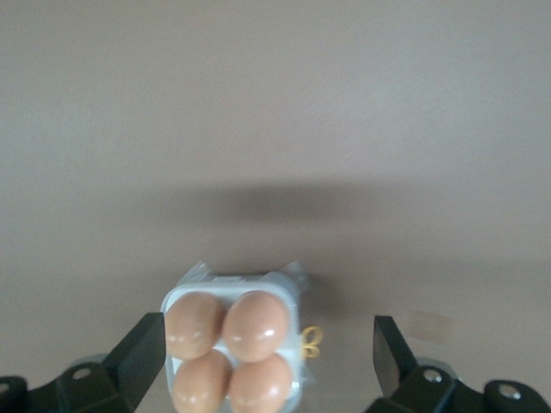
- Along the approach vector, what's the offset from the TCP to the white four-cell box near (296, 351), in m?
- 0.081 m from the fingertips.
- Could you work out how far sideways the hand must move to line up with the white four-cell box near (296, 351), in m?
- That's 0.012 m to the right.
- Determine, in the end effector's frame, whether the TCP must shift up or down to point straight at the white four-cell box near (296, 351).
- Move the gripper down.
